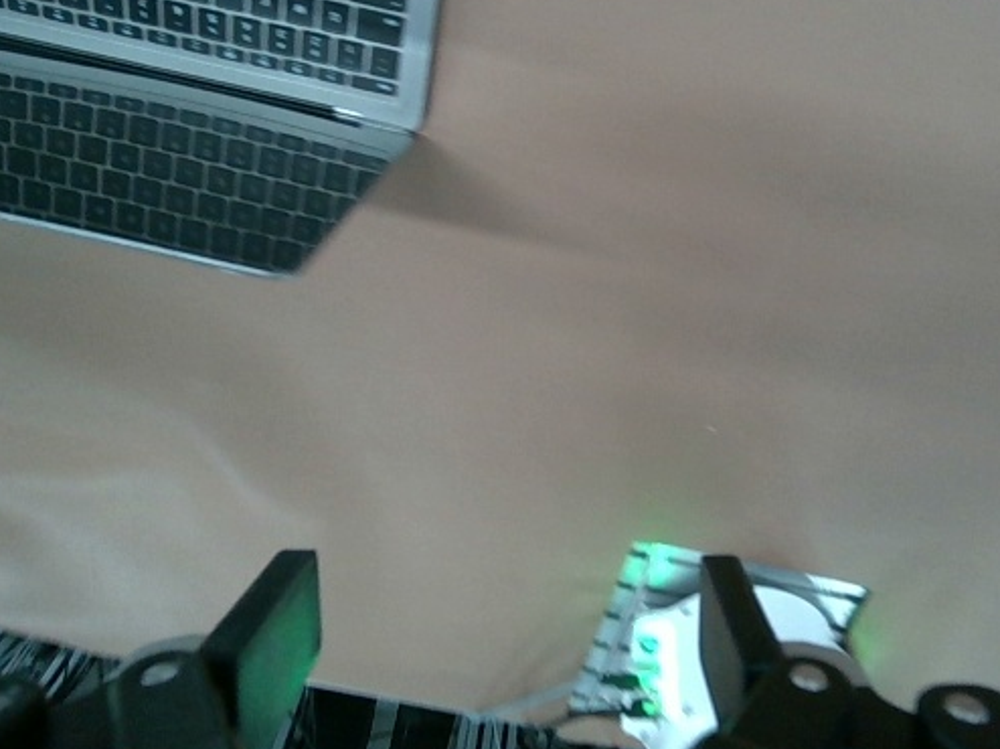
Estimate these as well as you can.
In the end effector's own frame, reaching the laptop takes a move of 0.195 m to the left, 0.186 m up and 0.279 m forward.
